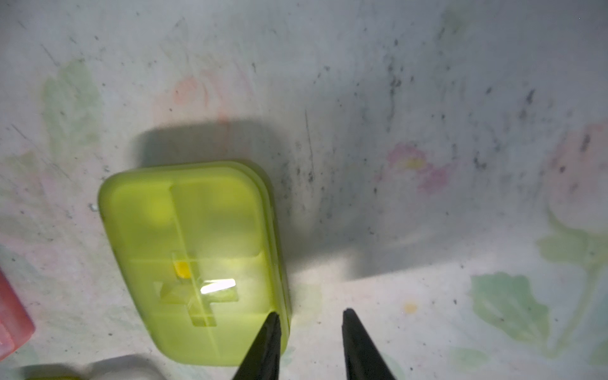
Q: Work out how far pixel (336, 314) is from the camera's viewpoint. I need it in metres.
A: Estimated at 0.120 metres.
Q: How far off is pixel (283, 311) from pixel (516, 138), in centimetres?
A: About 12.0 centimetres, straight-line.
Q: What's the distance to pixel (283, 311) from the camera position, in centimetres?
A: Around 10.5 centimetres.
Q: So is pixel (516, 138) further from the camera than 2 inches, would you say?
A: yes
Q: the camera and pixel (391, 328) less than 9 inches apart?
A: yes
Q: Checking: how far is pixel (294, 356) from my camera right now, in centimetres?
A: It's roughly 13.4 centimetres from the lens.
